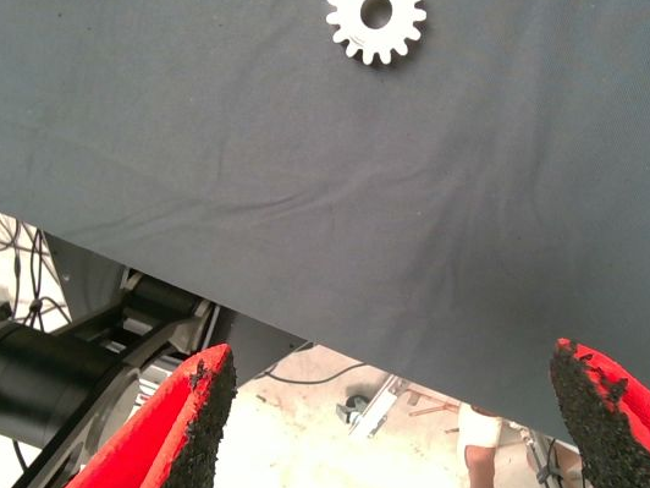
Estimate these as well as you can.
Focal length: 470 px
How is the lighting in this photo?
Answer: Bright but uneven, with the floor overexposed
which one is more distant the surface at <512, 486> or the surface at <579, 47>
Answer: the surface at <512, 486>
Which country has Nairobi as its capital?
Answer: Kenya
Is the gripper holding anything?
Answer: No, the red and black gripper fingers are open and there is nothing between them.
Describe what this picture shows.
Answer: A white gear lies on a dark grey cloth-covered surface, with red and black gripper fingers in the lower corners and black machinery, cables and part of a person visible beyond the edge.
